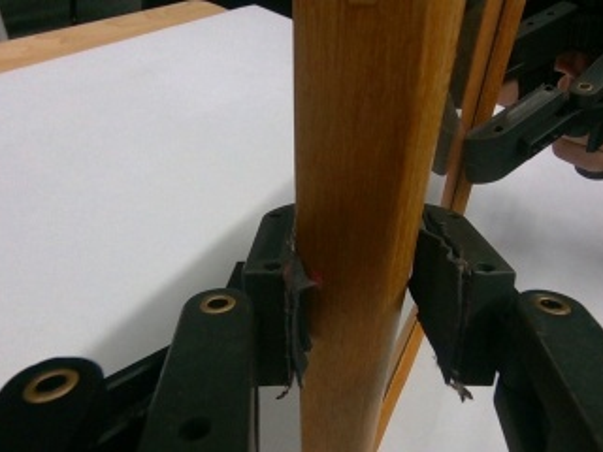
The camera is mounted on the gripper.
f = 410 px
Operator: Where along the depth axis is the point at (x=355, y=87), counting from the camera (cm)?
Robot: 6.0
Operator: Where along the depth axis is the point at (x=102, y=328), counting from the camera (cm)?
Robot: 19.6
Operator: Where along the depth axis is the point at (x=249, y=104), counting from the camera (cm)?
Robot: 36.7
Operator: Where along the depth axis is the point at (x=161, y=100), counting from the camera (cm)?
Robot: 34.6
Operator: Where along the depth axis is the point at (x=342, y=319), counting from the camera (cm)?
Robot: 8.6
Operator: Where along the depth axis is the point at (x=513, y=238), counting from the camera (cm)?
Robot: 29.7
